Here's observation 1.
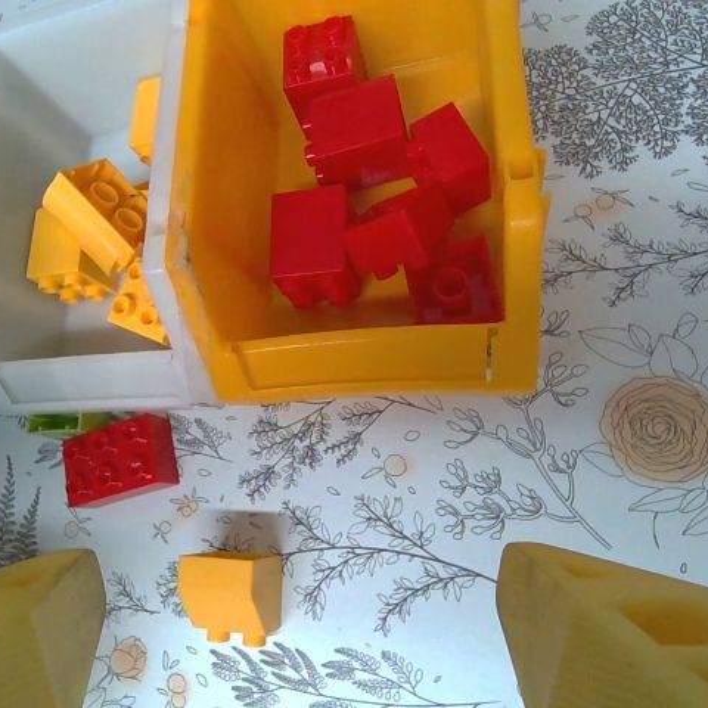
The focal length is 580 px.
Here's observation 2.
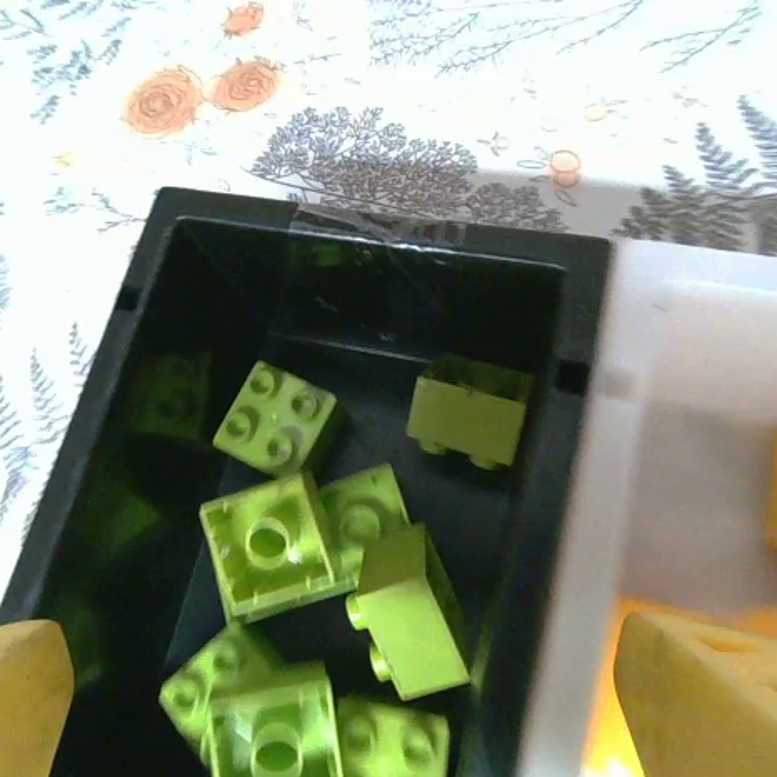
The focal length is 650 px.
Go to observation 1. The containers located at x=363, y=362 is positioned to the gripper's right.
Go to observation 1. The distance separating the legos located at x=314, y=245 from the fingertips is 0.16 meters.
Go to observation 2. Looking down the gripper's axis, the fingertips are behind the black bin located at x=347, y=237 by 0.10 meters.
